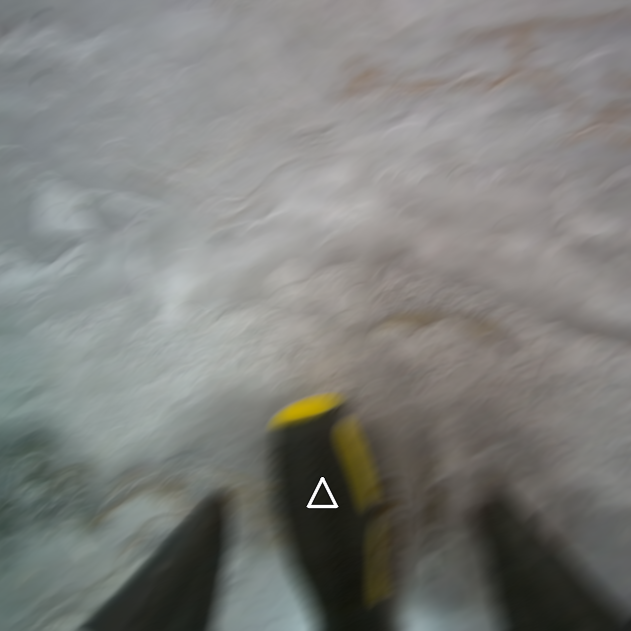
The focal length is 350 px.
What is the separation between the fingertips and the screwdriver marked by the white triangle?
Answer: approximately 0.5 in
